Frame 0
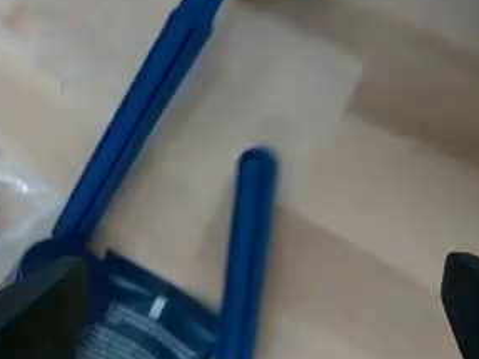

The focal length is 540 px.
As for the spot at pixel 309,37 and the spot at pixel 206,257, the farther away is the spot at pixel 206,257.
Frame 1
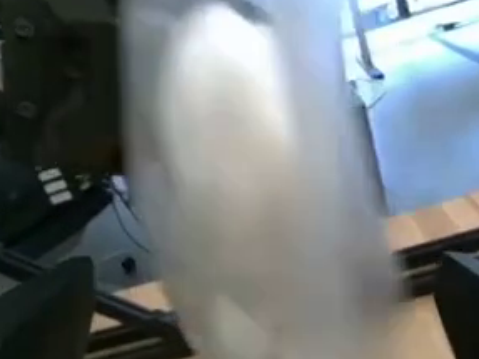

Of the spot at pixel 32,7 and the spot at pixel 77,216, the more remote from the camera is the spot at pixel 77,216.
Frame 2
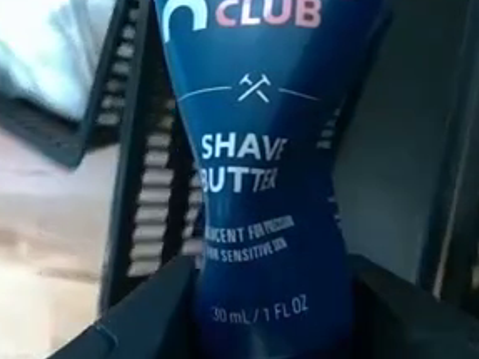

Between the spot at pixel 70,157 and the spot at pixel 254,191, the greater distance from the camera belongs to the spot at pixel 70,157.
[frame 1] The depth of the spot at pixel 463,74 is 367 centimeters.
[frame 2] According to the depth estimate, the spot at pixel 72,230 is 29 centimeters from the camera.
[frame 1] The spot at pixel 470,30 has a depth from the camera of 428 centimeters.
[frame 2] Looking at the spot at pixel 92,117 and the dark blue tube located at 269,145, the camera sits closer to the dark blue tube located at 269,145.
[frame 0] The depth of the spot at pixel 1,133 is 18 centimeters.
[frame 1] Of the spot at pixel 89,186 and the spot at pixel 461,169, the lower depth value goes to the spot at pixel 89,186.
